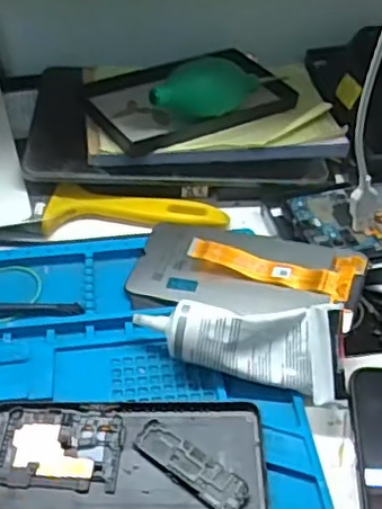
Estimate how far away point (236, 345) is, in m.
0.392
